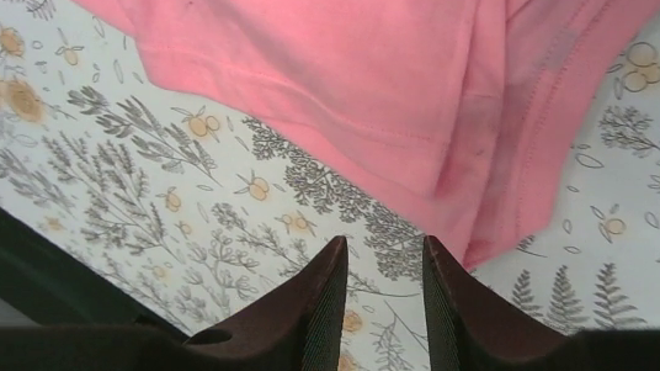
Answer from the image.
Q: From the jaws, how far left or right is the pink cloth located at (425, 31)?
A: Right 1.5 centimeters
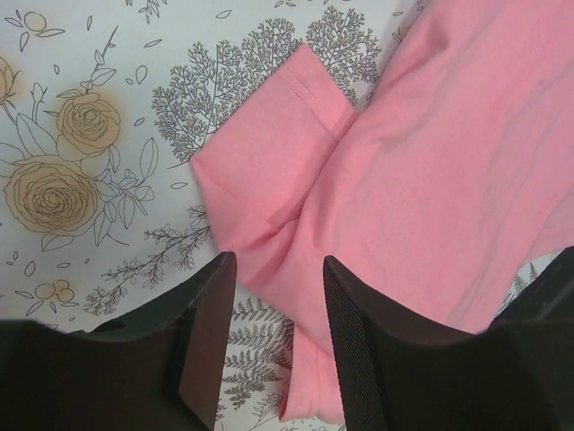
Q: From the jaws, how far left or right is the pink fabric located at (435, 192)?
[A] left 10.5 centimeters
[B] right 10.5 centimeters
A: B
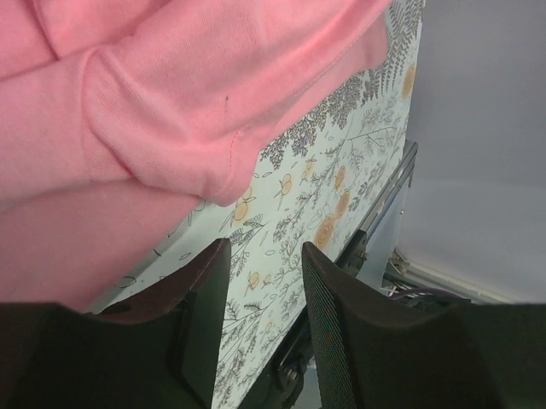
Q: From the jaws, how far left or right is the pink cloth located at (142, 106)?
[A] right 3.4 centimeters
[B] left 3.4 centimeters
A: B
